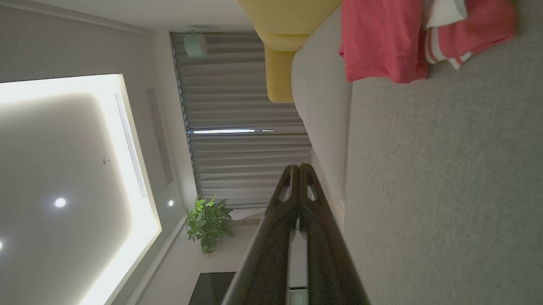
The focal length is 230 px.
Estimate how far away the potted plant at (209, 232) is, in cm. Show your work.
Real size ≈ 72.7 cm
Edges: (208, 201), (210, 252)
Apparent size = √((210 − 208)² + (252 − 201)²) = 51 px
Depth = focal length × real size / apparent size = 230 × 72.7 / 51 = 327.9 cm
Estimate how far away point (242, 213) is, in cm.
412.3
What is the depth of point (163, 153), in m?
3.620
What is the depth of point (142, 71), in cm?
310.3
